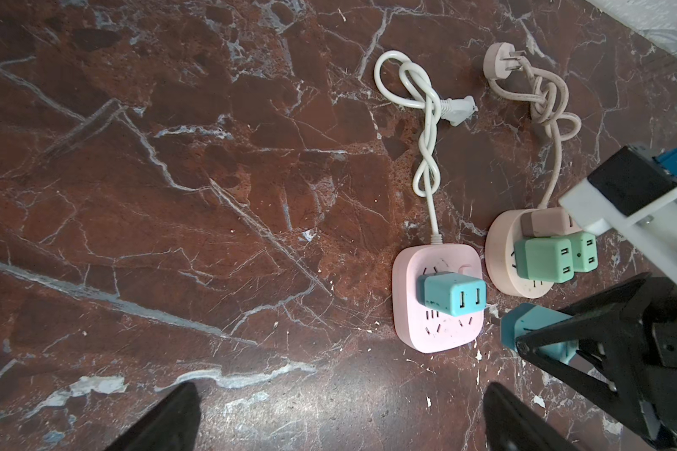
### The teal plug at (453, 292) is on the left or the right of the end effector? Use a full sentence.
For alignment with the teal plug at (453, 292), the direction of travel is right.

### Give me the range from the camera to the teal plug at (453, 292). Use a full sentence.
Seen from the camera, the teal plug at (453, 292) lies at a depth of 23.1 cm.

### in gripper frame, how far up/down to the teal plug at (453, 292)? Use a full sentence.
In gripper coordinates, the vertical correction needed to align with the teal plug at (453, 292) is 5.3 cm down.

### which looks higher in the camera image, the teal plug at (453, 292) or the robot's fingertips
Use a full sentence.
In the camera image, the teal plug at (453, 292) appears higher than the robot's fingertips.

